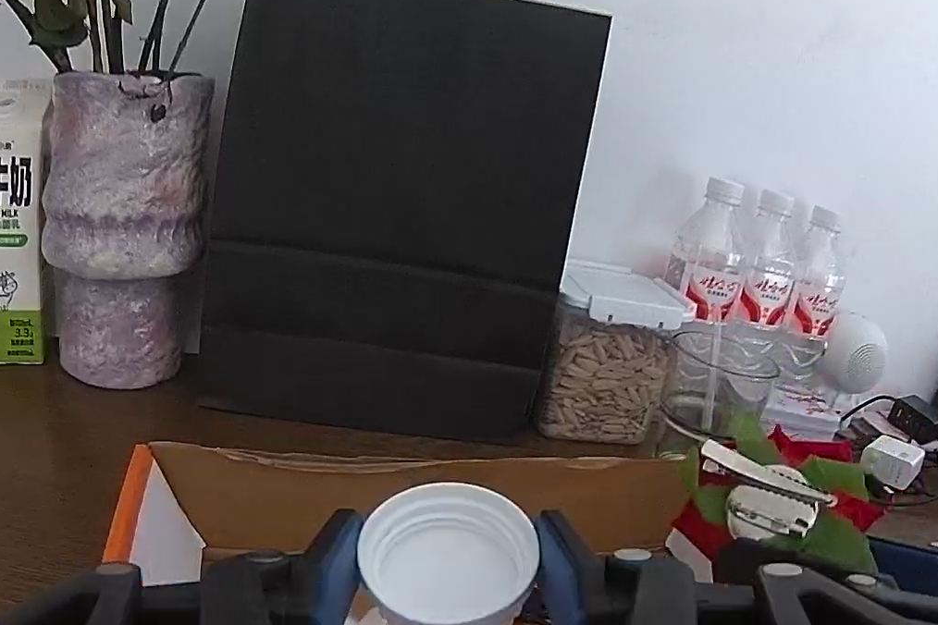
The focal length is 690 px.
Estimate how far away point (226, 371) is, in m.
0.495
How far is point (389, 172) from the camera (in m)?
0.460
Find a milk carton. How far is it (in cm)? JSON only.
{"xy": [4, 227], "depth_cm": 45.4}
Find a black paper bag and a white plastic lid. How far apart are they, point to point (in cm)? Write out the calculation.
Black paper bag: at (401, 200), depth ≈ 46.7 cm
White plastic lid: at (448, 552), depth ≈ 13.8 cm
Difference in the image plane ≈ 15.1 cm
Depth difference = 46.7 − 13.8 = 32.9 cm
Straight-line distance = √(difference in the image plane² + depth difference²) = √(15.1² + 32.9²) = 36.2 cm
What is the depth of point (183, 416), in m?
0.486
